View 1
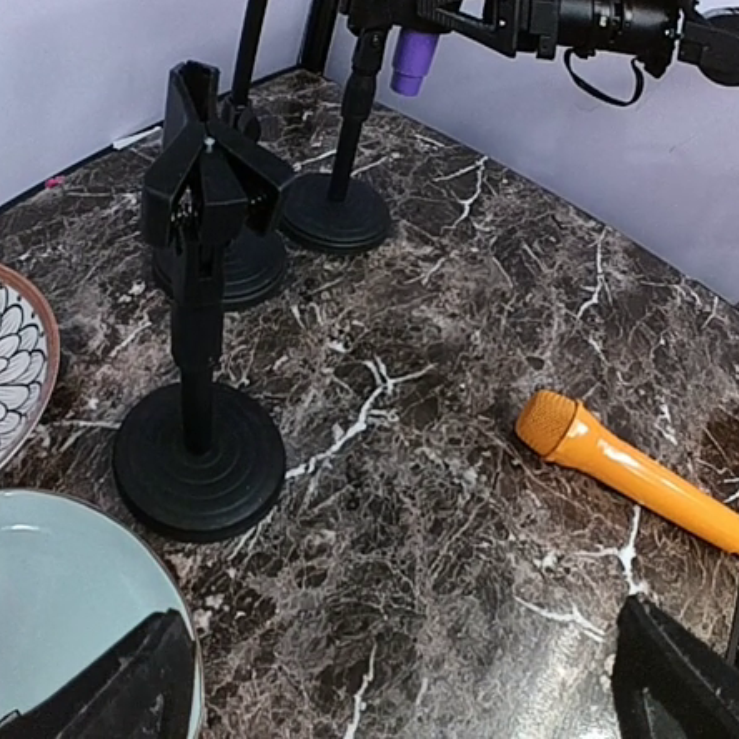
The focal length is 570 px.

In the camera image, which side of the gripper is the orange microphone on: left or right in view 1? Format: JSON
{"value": "right"}
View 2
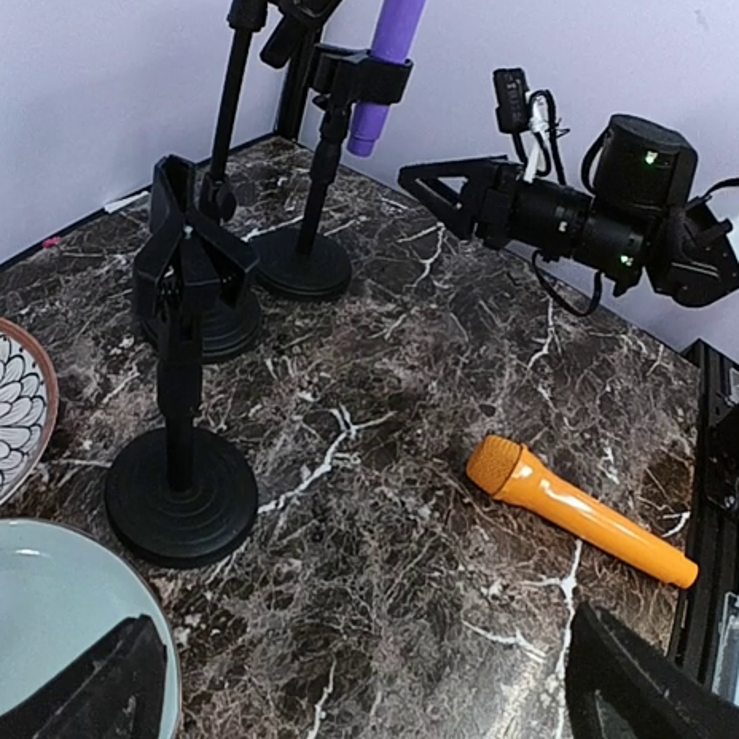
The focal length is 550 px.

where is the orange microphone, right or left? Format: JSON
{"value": "right"}
